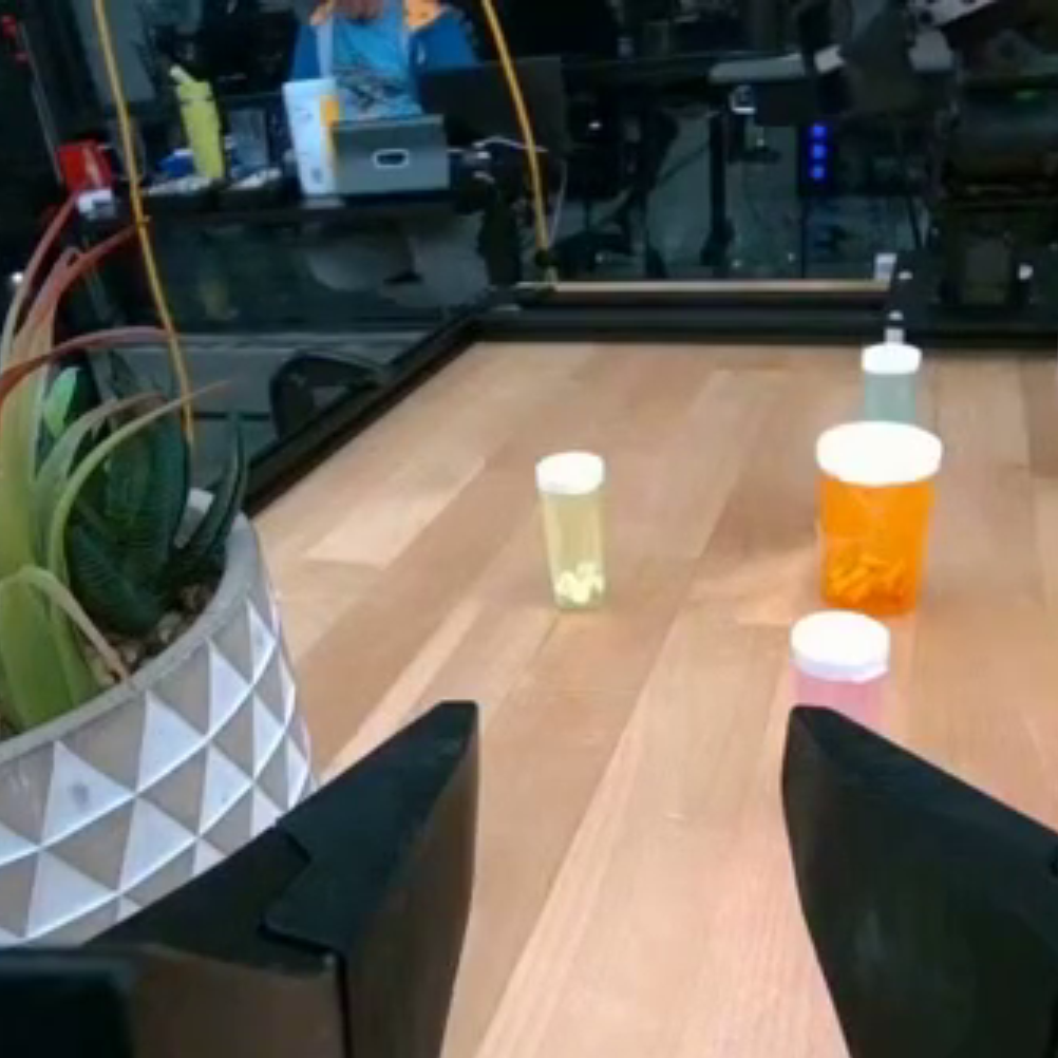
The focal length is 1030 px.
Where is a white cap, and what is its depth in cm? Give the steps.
Location: (869, 454)
Edges: (818, 454), (942, 454)
Apparent span = 942 - 818 = 124 px
Actual span ~ 4.5 cm
Depth = focal length * actual span / apparent span = 1030 * 4.5 / 124 = 37.4 cm
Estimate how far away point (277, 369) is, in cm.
67.9
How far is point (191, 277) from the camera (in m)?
2.79
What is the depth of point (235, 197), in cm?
212.4
